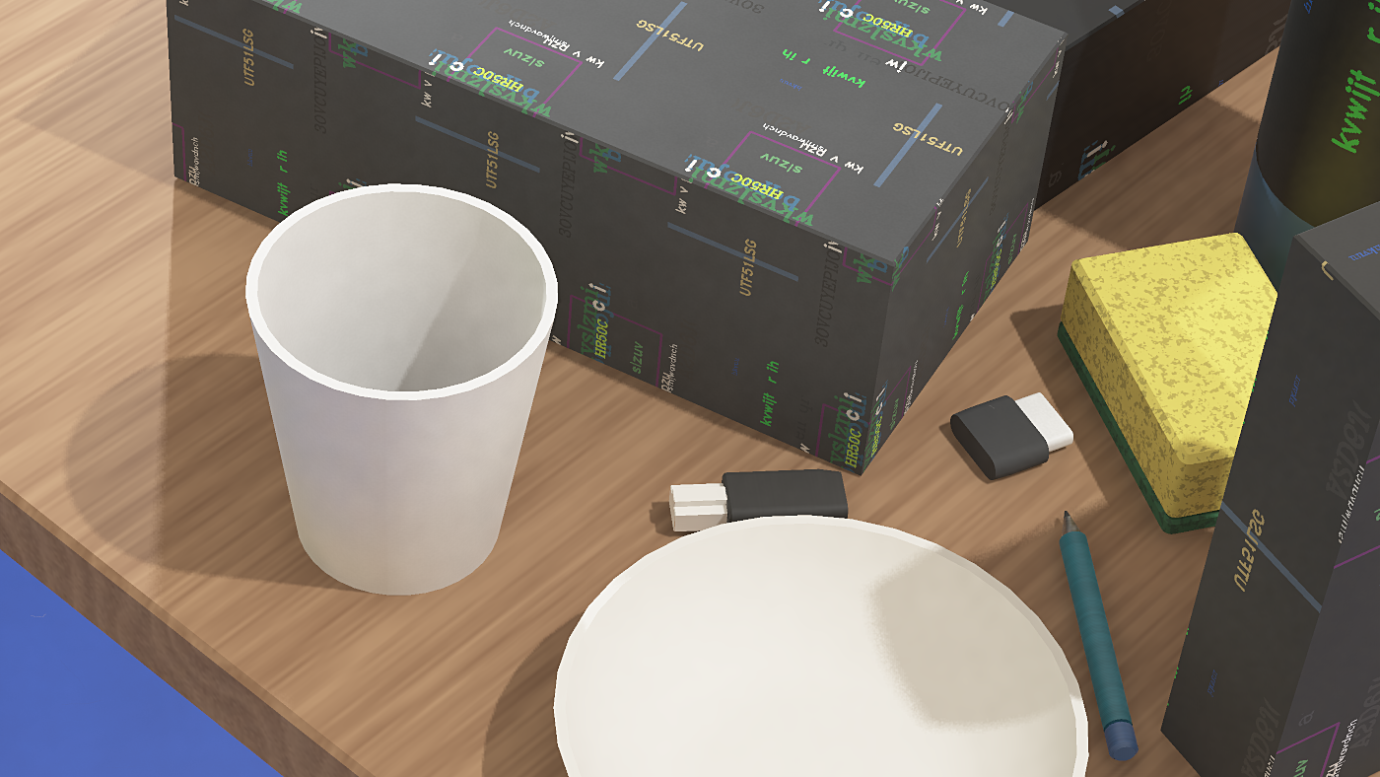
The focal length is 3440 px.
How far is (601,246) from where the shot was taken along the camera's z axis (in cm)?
97.7

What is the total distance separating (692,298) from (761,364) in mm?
27

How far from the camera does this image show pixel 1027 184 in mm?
1029

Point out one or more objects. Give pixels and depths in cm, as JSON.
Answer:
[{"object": "cup", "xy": [400, 328], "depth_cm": 95.2}, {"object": "plug", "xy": [758, 498], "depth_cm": 96.0}]

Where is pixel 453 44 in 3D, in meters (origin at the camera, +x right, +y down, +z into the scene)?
(-0.067, -0.098, 0.976)

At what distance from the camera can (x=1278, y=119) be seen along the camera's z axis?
101.1 centimetres

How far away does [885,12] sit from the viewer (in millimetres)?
1000

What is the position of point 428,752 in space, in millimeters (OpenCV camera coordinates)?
(-69, 96, 904)

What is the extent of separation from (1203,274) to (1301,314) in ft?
0.672

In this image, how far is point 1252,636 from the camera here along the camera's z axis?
2.856ft

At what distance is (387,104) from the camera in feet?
3.228

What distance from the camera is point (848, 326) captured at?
0.949 metres

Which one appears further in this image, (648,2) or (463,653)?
(648,2)

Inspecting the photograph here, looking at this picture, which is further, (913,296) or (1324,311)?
(913,296)

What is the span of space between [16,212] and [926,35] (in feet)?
0.916

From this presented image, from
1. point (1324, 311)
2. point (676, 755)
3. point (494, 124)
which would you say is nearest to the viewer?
point (1324, 311)

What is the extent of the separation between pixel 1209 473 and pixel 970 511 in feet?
0.225

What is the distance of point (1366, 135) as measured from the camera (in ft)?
3.225
